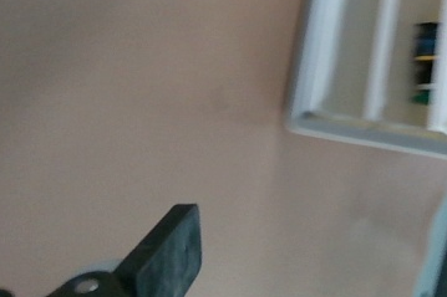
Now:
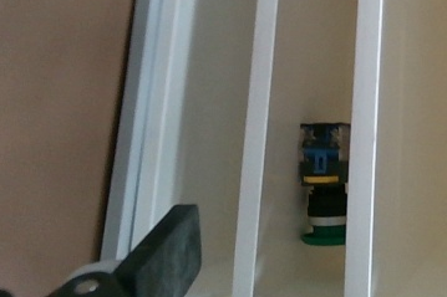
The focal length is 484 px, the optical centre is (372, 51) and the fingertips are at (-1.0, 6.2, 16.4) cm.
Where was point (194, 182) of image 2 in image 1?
[344, 57]
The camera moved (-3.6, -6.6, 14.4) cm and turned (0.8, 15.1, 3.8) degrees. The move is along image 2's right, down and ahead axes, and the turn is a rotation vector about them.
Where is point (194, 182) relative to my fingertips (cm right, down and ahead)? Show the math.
In image 1: (344, 57)
Lens distortion: small
Corrected for the turn = (344, 57) rotated by (-0.8, -15.1, -3.8) degrees = (212, 71)
Shift in y = 71 − 182 = -111 px
Pixels from centre = 71 − 51 = 20 px
Depth = (focal length × move down − pixels from centre × move ahead) / shift = (484 × (-6.6) − 20 × 14.4) / (-111) = (-3194.4 − 288) / (-111) = -3482.4 / (-111) = 31.4 cm
Right of the camera = (x − centre x) × depth / focal length = (194 − 372) × 31.4 / 484 = -11.5 cm
Down from the camera = (y − centre y) × depth / focal length = (182 − 51) × 31.4 / 484 = 8.5 cm
From the fingertips = (right, down, depth) − fingertips = (-11.5, 8.5, 31.4) − (-1.0, 6.2, 16.4) = (-10.5, 2.3, 15.0) cm
Between the fingers? no
